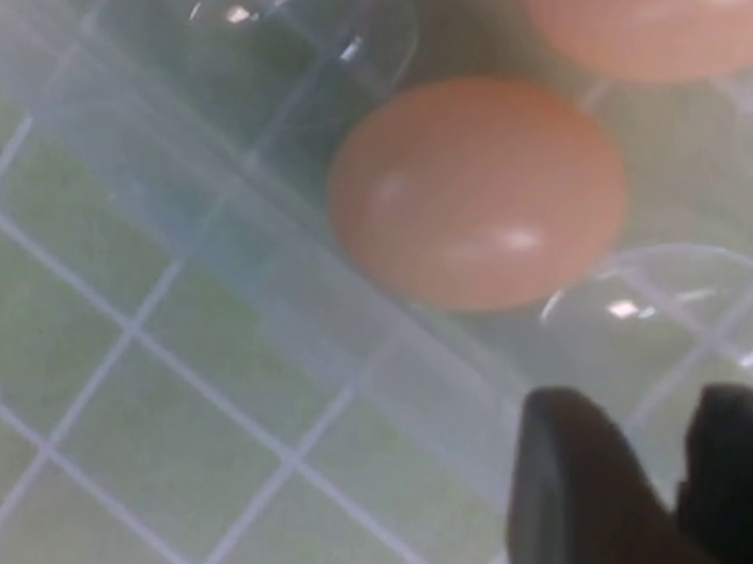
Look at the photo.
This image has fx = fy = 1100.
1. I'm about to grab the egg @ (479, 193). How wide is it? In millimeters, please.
Roughly 52 millimeters.
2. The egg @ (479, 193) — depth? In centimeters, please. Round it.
Roughly 19 centimeters.
